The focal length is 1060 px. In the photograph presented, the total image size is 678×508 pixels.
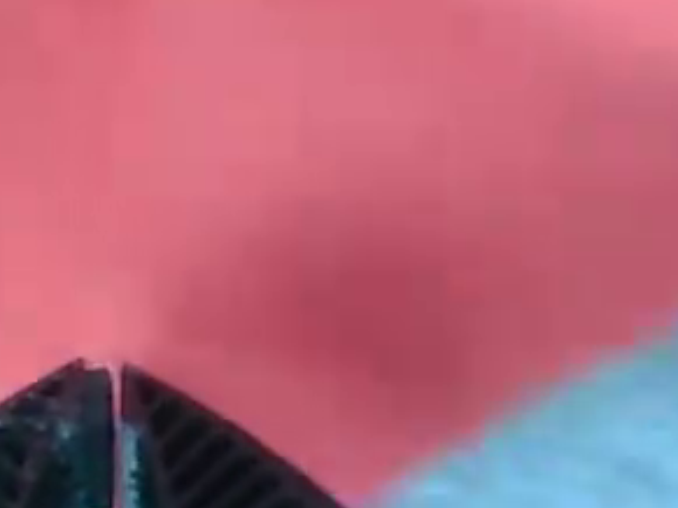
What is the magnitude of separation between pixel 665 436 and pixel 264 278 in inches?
2.42

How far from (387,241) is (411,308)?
0.035 feet

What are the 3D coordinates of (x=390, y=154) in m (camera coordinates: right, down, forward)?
(0.006, -0.012, 0.127)

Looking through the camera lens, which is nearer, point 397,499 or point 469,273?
point 469,273

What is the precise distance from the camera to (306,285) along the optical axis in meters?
0.134

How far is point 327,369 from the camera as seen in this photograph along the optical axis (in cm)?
14.2

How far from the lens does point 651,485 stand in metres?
0.159

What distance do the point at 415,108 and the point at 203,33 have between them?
2.6 cm

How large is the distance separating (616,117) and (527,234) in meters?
0.017

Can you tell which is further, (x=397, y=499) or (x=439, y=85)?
(x=397, y=499)

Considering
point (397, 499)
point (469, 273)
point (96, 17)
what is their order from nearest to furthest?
point (96, 17), point (469, 273), point (397, 499)

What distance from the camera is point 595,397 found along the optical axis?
0.149 meters

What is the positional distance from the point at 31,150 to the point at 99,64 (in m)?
0.014

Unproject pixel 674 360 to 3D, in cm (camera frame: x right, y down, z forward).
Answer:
(4.3, 1.4, 14.7)

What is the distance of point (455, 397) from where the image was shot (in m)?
0.147

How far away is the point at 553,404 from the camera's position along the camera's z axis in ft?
0.491

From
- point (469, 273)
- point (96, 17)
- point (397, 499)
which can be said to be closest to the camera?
point (96, 17)

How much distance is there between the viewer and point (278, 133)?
124 mm

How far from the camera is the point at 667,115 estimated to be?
0.128 m

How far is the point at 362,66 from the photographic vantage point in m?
0.121

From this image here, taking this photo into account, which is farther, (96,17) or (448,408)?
(448,408)

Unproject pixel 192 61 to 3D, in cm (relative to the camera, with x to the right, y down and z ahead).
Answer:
(-1.6, -2.2, 11.9)
